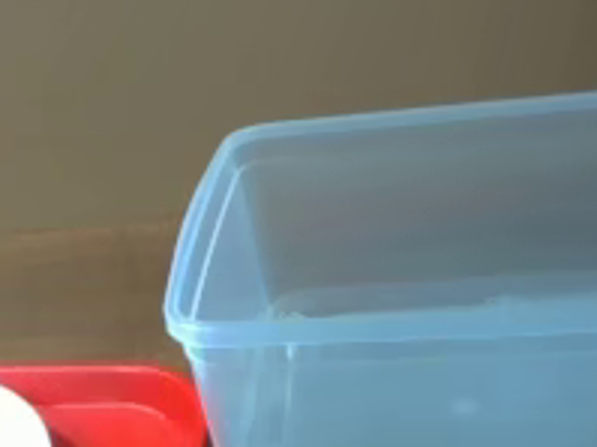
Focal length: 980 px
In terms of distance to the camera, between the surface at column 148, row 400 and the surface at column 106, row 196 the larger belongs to the surface at column 106, row 196.
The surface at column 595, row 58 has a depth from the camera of 59.5 cm.
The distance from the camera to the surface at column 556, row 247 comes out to 47.0 cm.
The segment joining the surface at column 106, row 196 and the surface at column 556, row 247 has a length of 29.4 cm.
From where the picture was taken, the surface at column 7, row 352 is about 50.2 cm away.
